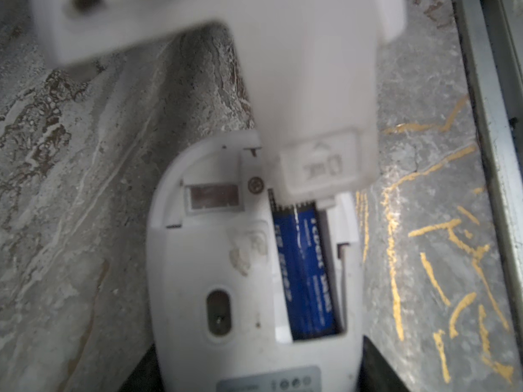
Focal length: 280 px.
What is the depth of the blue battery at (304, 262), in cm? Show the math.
True span ≈ 1.3 cm
Edge pixels: (280, 266), (325, 259)
Span in pixels = sqrt((325 - 280)^2 + (266 - 259)^2) = 46 px
Distance from the camera = focal length * true span / span in pixels = 280 * 1.3 / 46 = 7.9 cm
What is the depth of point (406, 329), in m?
0.100
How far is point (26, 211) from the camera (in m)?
0.127
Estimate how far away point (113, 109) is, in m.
0.140
